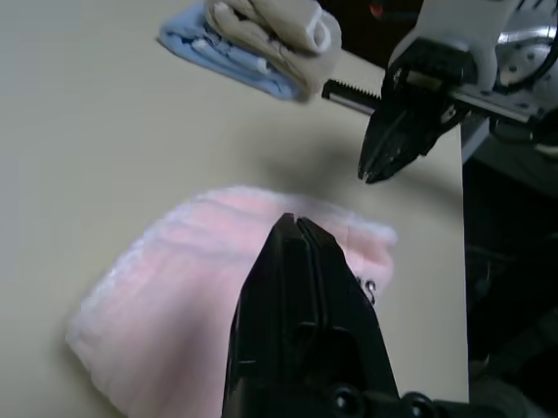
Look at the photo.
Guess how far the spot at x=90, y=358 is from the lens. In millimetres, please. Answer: 200 mm
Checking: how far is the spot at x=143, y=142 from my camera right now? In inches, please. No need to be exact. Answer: 13 in
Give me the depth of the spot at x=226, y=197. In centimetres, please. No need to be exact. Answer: 30 cm
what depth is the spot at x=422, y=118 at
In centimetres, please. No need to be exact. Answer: 24 cm
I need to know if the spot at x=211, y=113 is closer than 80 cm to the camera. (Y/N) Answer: Y
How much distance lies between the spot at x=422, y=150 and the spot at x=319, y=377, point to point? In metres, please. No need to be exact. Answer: 0.21 m
